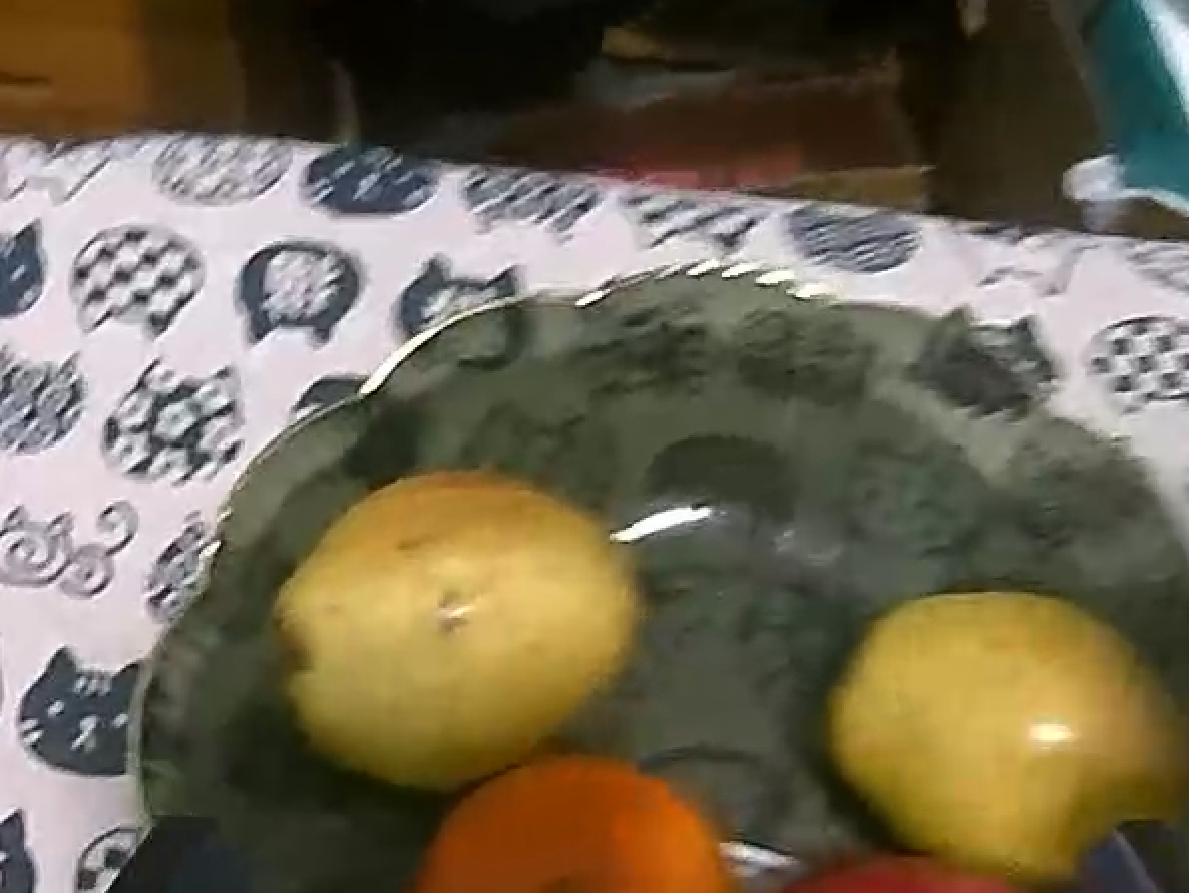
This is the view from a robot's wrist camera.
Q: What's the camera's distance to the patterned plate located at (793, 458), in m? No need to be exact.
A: around 0.34 m
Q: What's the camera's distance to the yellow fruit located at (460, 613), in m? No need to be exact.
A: around 0.25 m
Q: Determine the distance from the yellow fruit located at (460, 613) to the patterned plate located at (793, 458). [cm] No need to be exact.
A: around 13 cm
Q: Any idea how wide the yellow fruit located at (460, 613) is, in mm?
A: around 77 mm
